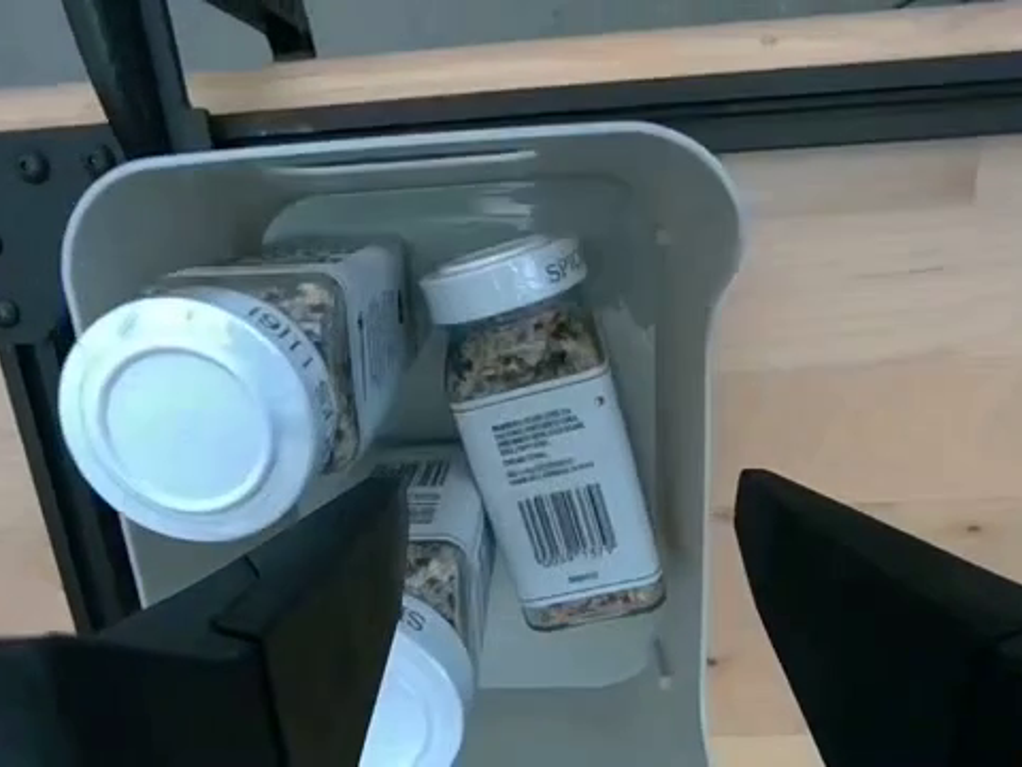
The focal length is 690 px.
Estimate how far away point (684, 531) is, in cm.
19.1
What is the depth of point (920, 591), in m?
0.07
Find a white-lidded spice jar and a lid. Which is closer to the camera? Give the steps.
White-lidded spice jar: at (233, 376), depth ≈ 11.2 cm
Lid: at (503, 278), depth ≈ 16.8 cm
Comparison: 11.2 < 16.8
Closer: white-lidded spice jar
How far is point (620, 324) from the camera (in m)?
0.21
